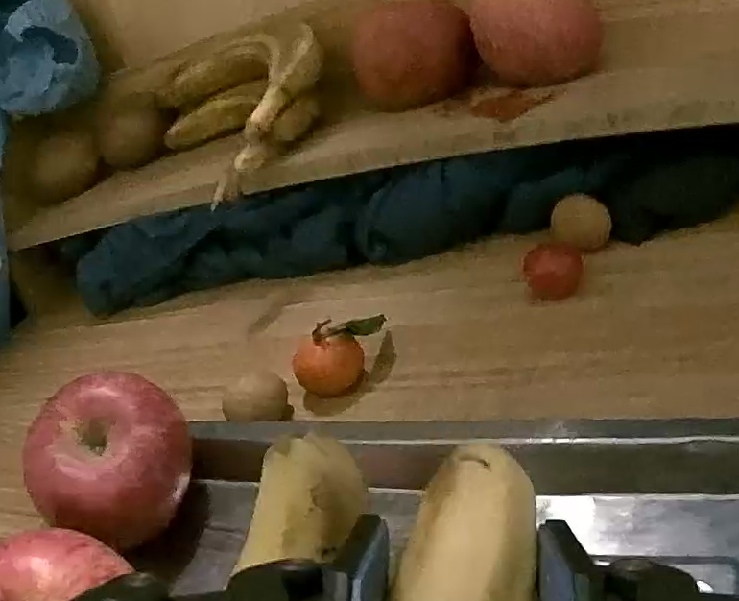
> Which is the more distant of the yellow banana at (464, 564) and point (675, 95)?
Point (675, 95), it's more distant.
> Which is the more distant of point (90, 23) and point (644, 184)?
Point (90, 23), it's more distant.
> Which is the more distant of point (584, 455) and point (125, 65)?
Point (125, 65), it's more distant.
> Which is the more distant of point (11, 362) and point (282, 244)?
Point (11, 362), it's more distant.
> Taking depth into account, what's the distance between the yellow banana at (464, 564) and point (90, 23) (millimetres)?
Estimated: 535 millimeters.
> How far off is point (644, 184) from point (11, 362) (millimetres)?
Best guess: 424 millimeters.
